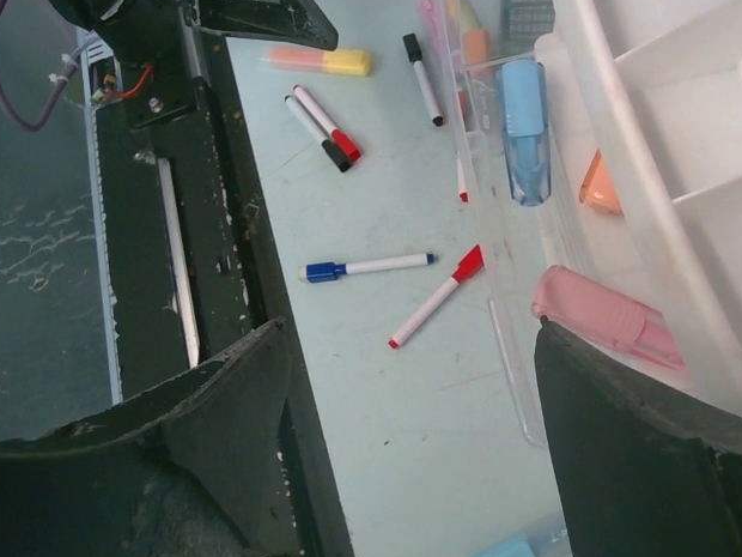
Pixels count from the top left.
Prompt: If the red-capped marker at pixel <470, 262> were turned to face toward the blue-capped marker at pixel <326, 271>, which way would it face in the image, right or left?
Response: Left.

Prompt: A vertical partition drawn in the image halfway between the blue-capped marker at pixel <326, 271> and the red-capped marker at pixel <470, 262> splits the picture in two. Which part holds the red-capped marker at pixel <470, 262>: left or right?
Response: Right.

